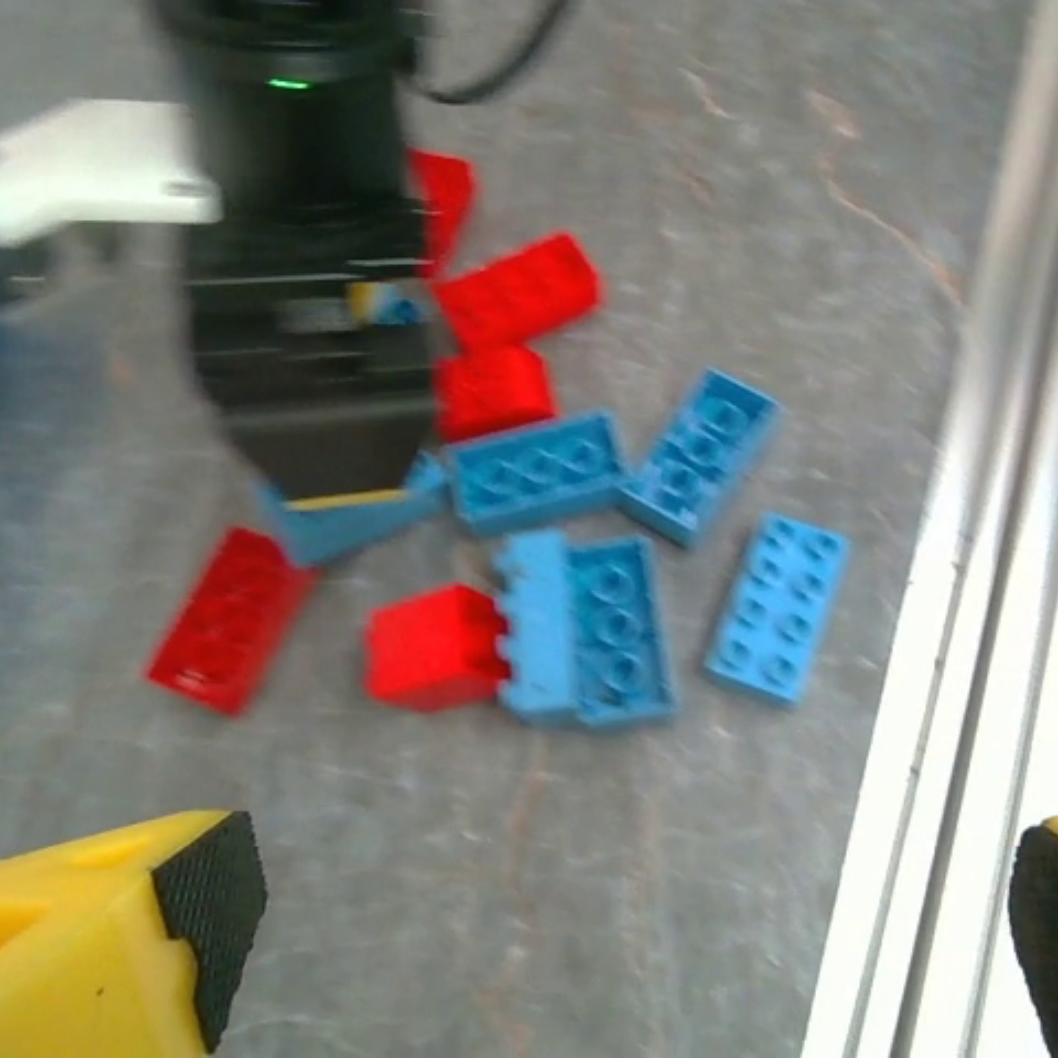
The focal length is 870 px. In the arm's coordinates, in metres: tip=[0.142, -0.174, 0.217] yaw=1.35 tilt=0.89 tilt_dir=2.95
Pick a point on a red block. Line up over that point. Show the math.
Red block: at (245, 600)
Where the gripper would land: (669, 905)
Offset right in the image ≈ -0.152 m
Offset up in the image ≈ 0.103 m
Image right, in the arm's axes = (cos(yaw), sin(yaw)) = (cos(1.35), sin(1.35)) = (0.219, 0.976)
Image up, in the arm's axes = (-sin(yaw), cos(yaw)) = (-0.976, 0.219)
Move = offset right × image right + offset up × image up = -0.152 × (0.219, 0.976) + 0.103 × (-0.976, 0.219) = (-0.134, -0.126) m
Goal = tip + move = (0.142, -0.174) + (-0.134, -0.126) = (0.008, -0.300) m
Distance to move = √((-0.134)² + (-0.126)²) = 0.184 m
Lined up before the move (within 0.02 m)? 0.184 ≥ 0.02, so no
